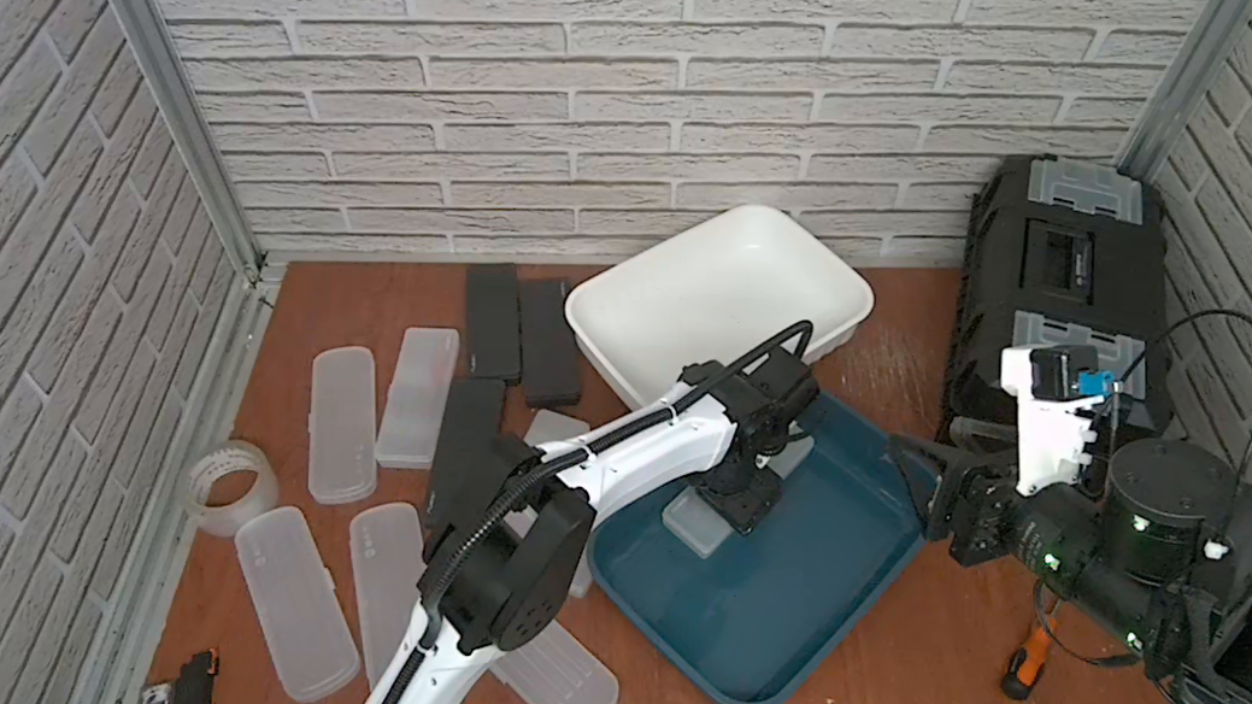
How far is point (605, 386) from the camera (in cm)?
108.0
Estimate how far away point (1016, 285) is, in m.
0.976
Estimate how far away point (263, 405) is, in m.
1.084
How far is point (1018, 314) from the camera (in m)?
0.942
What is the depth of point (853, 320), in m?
1.084
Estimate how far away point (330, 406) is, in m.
1.067
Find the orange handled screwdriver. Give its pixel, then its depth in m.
(1023, 669), 0.850 m
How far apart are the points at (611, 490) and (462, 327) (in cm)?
56.9
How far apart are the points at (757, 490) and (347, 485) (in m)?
0.462
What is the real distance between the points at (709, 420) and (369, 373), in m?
0.554
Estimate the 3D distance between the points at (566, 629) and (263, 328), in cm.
59.7
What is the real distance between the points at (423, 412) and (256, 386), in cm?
23.3
